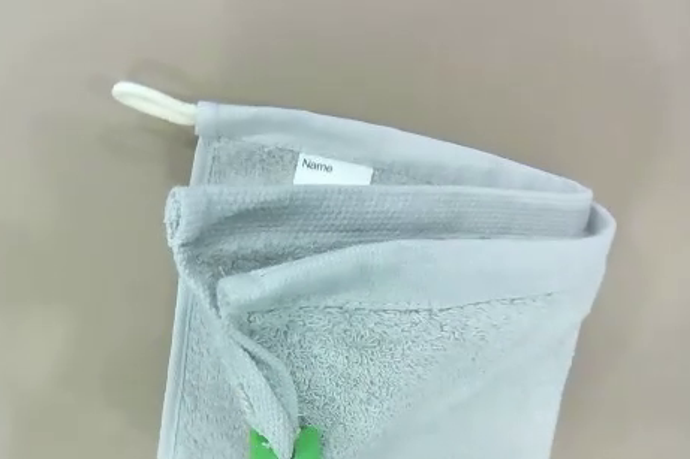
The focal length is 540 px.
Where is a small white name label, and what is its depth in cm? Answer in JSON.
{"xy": [333, 168], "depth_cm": 20.8}
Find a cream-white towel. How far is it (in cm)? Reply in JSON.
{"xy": [419, 349], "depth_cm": 19.7}
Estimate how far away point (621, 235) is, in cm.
21.4
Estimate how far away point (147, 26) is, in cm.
20.5
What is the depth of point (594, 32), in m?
0.190
